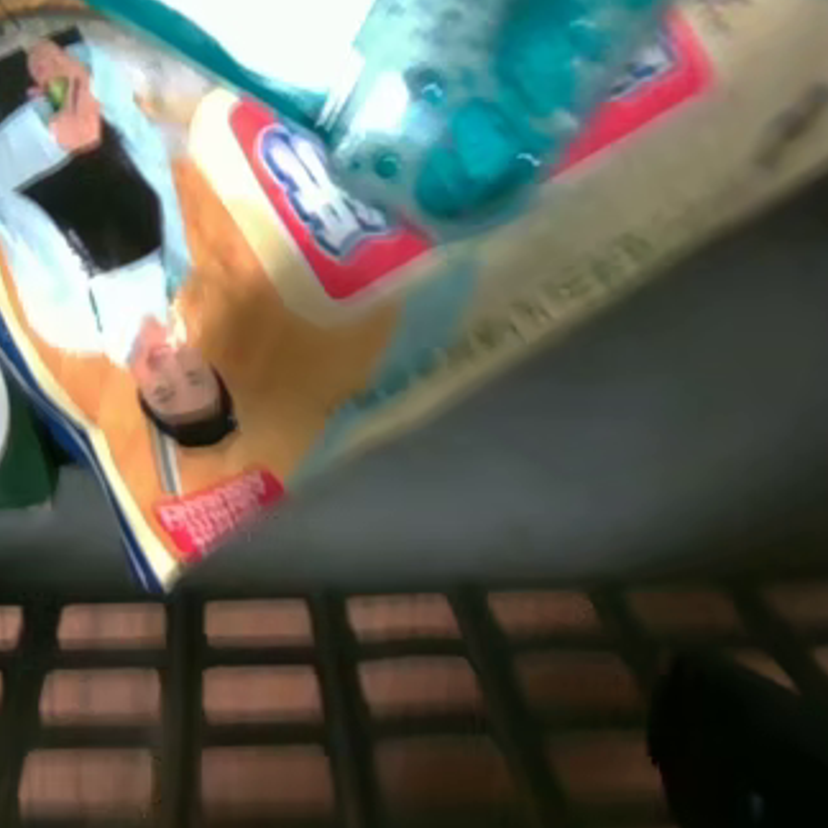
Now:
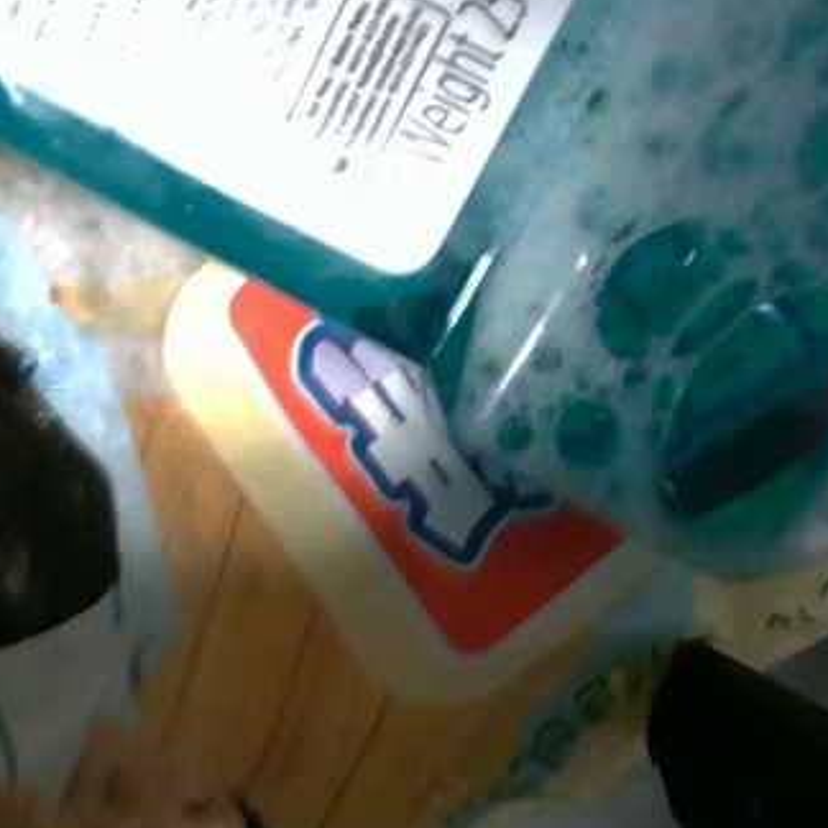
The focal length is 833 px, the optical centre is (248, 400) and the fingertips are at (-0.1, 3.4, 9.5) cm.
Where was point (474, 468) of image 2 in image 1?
[349, 208]
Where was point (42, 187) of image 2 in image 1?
[130, 41]
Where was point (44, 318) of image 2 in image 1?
[130, 112]
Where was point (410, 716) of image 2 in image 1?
[308, 332]
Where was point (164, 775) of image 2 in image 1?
[178, 355]
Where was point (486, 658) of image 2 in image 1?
[347, 303]
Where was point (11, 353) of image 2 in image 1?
[111, 128]
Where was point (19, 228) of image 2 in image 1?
[117, 62]
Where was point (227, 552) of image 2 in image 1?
[217, 240]
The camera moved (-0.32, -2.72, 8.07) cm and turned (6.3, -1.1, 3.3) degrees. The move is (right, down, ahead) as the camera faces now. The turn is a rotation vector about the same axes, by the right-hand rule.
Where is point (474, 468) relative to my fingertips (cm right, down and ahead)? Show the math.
Same point in image 1: (349, 208)
Lens distortion: small
Corrected for the turn = (349, 208) rotated by (-6.3, 1.1, -3.3) degrees = (355, 296)
Disparity in y = 296 - 468 = -172 px
Pixels from centre = 296 - 400 = -104 px
Depth = (focal length × move down - pixels from centre × move ahead) / disparity = (833 × (-2.72) - (-104) × 8.07) / (-172) = (-2265.76 - (-839.28)) / (-172) = -1426.48 / (-172) = 8.3 cm
Right of the camera = (x - centre x) × depth / focal length = (474 - 248) × 8.3 / 833 = 2.3 cm
Down from the camera = (y - centre y) × depth / focal length = (468 - 400) × 8.3 / 833 = 0.7 cm
From the fingertips = (right, down, depth) - fingertips = (2.3, 0.7, 8.3) - (-0.1, 3.4, 9.5) = (2.4, -2.7, -1.2) cm
Between the fingers? no
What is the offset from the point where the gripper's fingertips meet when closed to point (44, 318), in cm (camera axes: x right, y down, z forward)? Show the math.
Same point in image 1: (130, 112)
Lens distortion: small
Corrected for the turn = (130, 112) rotated by (-6.3, 1.1, -3.3) degrees = (136, 218)
Disparity in y = 218 - 318 = -100 px
Pixels from centre = 218 - 400 = -182 px
Depth = (focal length × move down - pixels from centre × move ahead) / disparity = (833 × (-2.72) - (-182) × 8.07) / (-100) = (-2265.76 - (-1468.74)) / (-100) = -797.02 / (-100) = 8.0 cm
Right of the camera = (x - centre x) × depth / focal length = (44 - 248) × 8.0 / 833 = -2.0 cm
Down from the camera = (y - centre y) × depth / focal length = (318 - 400) × 8.0 / 833 = -0.8 cm
From the fingertips = (right, down, depth) - fingertips = (-2.0, -0.8, 8.0) - (-0.1, 3.4, 9.5) = (-1.9, -4.2, -1.5) cm
Between the fingers? no
